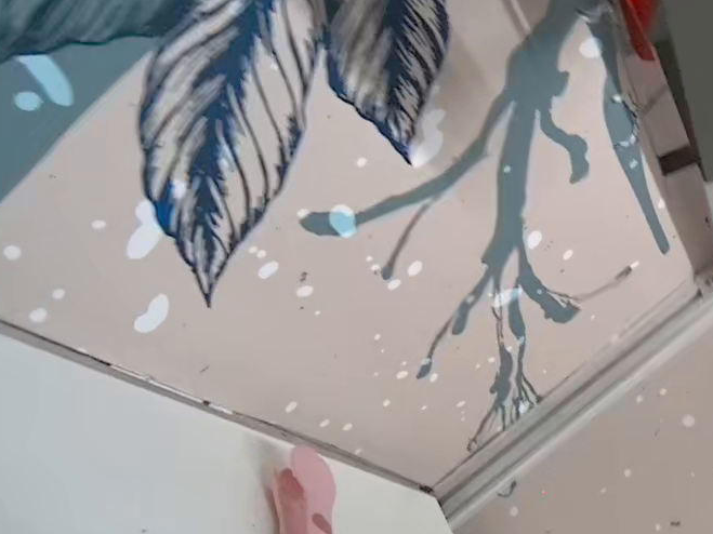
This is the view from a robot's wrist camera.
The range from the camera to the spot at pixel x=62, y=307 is 491 mm.
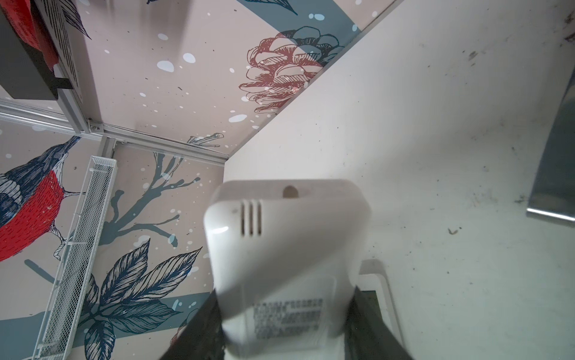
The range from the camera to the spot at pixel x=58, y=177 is 559 mm.
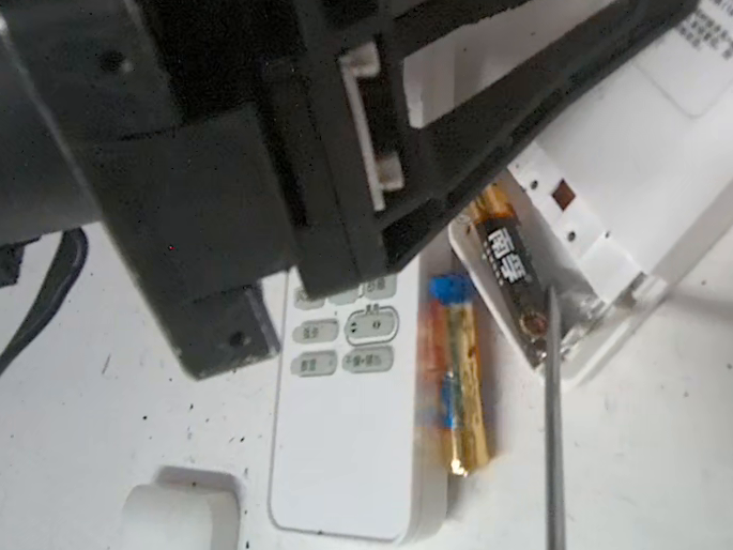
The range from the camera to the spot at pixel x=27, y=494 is 362 mm.
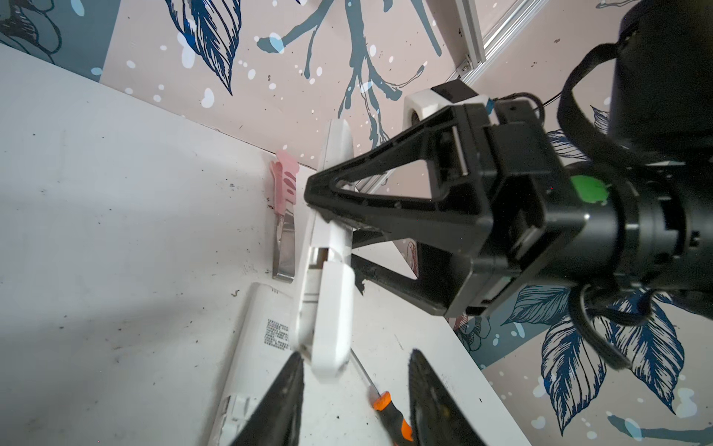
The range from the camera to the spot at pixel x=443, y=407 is 66 mm.
